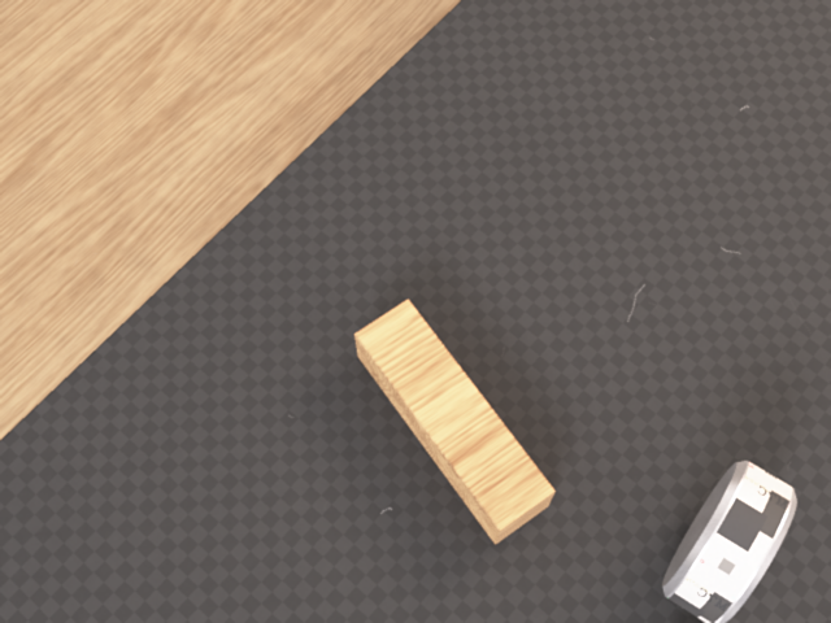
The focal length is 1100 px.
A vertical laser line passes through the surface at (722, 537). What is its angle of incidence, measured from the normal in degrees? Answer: 17
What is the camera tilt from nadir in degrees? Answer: 23
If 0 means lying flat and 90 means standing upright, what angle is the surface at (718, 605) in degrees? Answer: 63
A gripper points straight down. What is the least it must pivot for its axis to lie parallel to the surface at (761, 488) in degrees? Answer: 57
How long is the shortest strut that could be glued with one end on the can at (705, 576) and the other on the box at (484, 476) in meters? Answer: 0.07
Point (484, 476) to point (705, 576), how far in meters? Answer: 0.13
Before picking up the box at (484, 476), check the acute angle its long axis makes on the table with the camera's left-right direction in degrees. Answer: 55
